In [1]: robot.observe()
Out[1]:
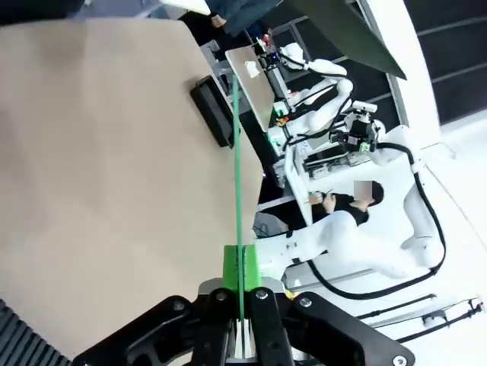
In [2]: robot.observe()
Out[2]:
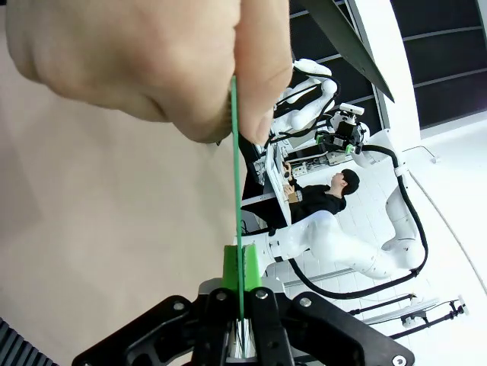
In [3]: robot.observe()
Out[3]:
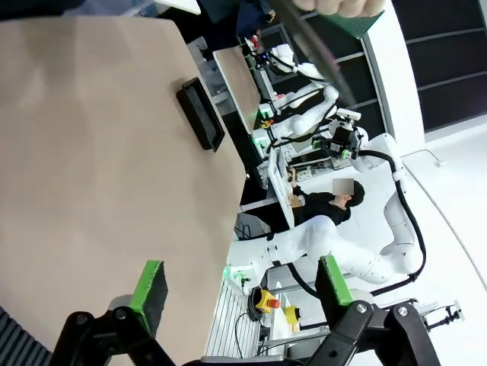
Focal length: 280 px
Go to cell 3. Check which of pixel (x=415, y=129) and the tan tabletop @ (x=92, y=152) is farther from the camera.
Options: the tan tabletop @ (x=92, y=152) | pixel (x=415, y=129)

pixel (x=415, y=129)

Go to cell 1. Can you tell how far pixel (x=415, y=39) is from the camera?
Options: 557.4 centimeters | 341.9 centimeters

341.9 centimeters

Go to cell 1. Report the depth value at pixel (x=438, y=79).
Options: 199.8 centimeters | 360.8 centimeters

360.8 centimeters

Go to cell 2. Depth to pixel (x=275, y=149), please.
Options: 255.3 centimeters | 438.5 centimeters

255.3 centimeters

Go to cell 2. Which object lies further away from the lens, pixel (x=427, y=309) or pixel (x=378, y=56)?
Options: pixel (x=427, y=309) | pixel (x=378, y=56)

pixel (x=378, y=56)

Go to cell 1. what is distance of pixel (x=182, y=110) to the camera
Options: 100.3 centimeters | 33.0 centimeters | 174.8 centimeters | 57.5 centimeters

57.5 centimeters

